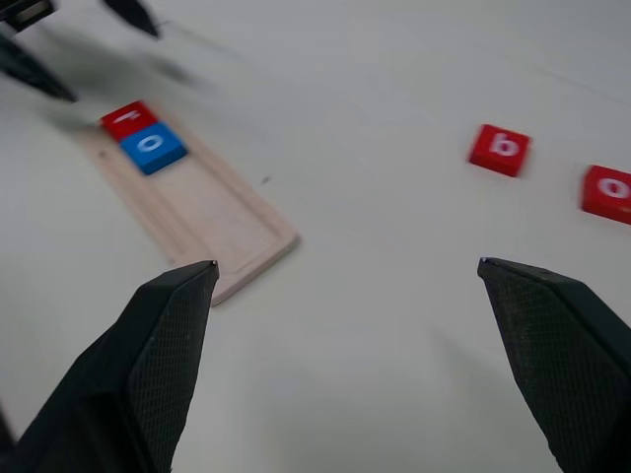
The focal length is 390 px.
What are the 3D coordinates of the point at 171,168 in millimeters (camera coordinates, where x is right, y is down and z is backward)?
(-84, -41, -235)

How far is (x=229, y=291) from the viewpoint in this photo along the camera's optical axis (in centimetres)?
18.1

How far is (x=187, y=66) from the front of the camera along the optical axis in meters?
0.29

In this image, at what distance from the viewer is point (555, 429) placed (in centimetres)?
7.2

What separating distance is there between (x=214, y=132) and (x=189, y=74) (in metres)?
0.07

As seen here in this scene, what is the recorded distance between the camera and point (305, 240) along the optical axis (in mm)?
199

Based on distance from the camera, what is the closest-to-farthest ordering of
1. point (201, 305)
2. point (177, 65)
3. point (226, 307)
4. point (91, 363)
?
point (91, 363)
point (201, 305)
point (226, 307)
point (177, 65)

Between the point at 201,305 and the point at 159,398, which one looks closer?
the point at 159,398

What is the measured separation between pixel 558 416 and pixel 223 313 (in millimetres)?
135

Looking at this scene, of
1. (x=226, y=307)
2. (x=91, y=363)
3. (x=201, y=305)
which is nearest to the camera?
(x=91, y=363)

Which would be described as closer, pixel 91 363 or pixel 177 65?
pixel 91 363

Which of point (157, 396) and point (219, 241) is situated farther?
point (219, 241)

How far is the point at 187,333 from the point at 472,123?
23.5 cm

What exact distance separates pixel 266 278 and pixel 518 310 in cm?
12.1

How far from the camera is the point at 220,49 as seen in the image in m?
0.30

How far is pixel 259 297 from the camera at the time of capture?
181mm

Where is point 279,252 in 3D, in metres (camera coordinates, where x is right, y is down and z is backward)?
(-0.015, 0.008, -0.193)

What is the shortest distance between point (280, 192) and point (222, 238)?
42 mm

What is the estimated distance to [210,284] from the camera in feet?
0.33

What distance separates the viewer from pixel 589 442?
64 millimetres

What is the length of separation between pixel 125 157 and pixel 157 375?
21.0cm

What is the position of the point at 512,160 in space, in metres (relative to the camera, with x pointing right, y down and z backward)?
(0.117, -0.044, -0.223)

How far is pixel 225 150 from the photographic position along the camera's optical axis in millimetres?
239
